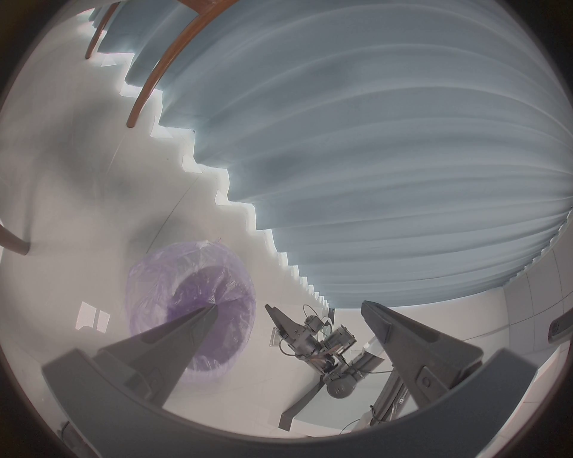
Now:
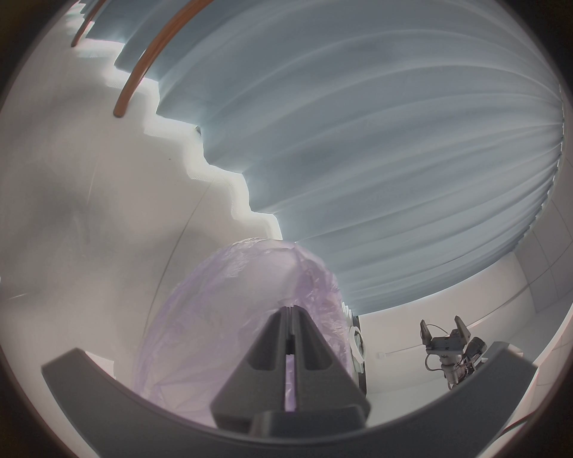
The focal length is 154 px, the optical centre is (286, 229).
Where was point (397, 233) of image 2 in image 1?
[364, 239]
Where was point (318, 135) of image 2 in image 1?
[284, 147]
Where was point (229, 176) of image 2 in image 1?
[215, 171]
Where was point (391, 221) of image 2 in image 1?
[356, 228]
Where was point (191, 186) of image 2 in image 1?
[183, 179]
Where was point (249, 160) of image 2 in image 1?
[229, 161]
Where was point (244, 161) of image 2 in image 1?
[225, 162]
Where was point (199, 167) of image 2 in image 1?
[191, 163]
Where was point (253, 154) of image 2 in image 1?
[232, 157]
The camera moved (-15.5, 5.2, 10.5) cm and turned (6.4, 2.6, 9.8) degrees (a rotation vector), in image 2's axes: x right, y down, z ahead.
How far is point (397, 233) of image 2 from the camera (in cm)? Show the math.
In image 1: (364, 239)
Lens distortion: too large to triangulate
Depth: about 63.2 cm
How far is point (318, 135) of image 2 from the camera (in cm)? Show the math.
In image 1: (284, 147)
Lens distortion: too large to triangulate
Depth: about 37.6 cm
